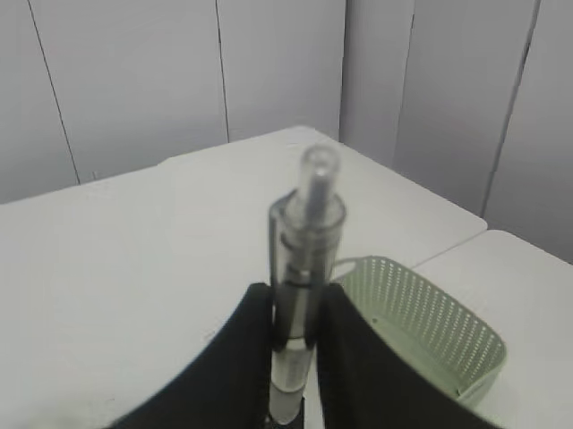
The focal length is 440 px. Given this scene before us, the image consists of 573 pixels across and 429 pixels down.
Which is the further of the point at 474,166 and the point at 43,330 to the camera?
the point at 474,166

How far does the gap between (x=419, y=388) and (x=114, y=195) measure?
0.904 metres

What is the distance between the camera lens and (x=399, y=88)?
1.186 metres

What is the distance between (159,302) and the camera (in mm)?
633

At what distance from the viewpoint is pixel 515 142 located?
91.9 cm

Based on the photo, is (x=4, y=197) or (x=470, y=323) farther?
(x=4, y=197)

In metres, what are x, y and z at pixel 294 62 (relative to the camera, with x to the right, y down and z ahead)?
(0.019, -0.380, 1.215)

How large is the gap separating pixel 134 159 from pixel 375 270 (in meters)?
0.770

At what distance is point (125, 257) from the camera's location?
721 mm

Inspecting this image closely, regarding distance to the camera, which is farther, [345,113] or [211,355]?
[345,113]

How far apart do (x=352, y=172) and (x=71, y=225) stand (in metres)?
0.573

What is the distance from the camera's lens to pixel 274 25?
3.723ft

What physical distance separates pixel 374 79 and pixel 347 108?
153mm

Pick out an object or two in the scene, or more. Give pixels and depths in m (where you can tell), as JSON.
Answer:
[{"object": "clear grey pen", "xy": [308, 214]}, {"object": "desk", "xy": [134, 267], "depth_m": 0.701}]

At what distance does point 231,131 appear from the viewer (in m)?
1.217

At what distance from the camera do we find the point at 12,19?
857 millimetres

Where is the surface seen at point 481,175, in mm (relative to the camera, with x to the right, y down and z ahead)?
(444, -55, 1013)

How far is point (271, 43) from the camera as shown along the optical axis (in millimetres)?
1153
